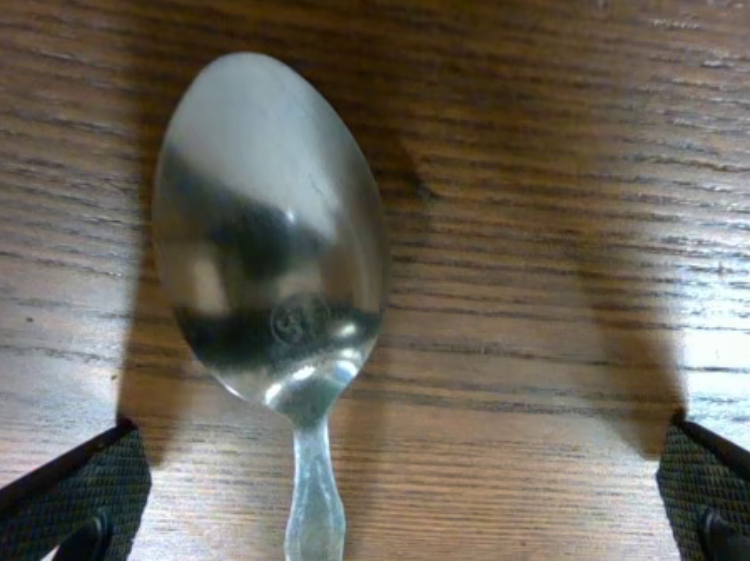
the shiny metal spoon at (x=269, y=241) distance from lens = 64 mm
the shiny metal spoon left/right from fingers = 15 mm to the left
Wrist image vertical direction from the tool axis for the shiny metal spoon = up
